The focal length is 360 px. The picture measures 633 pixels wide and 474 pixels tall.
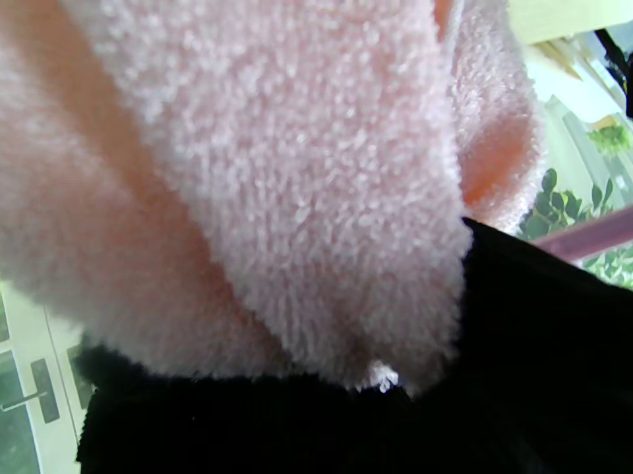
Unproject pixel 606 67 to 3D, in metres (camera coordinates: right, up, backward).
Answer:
(0.675, 0.394, -0.818)

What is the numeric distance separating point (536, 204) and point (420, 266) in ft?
2.285

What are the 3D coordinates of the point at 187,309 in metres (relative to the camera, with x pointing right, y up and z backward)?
(-0.023, -0.013, -0.065)

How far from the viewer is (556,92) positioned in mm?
683

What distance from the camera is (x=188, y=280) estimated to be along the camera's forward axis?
0.065 m

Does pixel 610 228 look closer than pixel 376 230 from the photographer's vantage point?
No

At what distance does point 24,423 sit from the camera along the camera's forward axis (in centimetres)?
41.0

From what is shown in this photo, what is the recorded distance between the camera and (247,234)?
0.198ft

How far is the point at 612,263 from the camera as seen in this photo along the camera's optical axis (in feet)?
2.085

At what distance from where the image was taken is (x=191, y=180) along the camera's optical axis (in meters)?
0.058

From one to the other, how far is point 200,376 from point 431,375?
4.1 centimetres

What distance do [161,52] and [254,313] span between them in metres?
0.044

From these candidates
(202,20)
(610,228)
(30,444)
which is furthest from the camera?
(30,444)

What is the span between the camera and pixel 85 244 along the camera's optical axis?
0.061 m

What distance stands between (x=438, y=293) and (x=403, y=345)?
1.1 cm

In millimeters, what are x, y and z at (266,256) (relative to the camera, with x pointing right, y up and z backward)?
(-8, -3, -61)

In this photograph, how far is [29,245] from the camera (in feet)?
0.193

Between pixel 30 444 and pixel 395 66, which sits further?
pixel 30 444

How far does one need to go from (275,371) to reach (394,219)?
3.5cm

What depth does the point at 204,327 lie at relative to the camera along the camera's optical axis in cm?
6.5

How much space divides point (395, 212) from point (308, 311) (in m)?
0.023

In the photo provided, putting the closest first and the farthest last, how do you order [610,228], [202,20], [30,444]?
[202,20], [610,228], [30,444]

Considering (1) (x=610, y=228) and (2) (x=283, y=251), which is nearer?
(2) (x=283, y=251)
